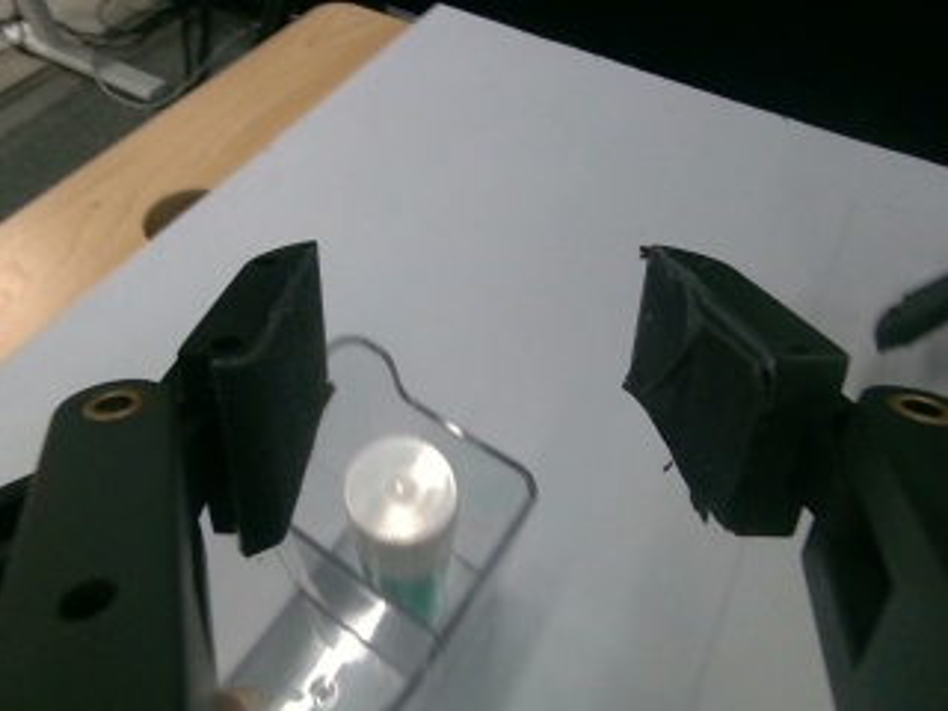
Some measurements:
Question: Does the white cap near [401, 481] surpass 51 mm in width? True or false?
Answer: False

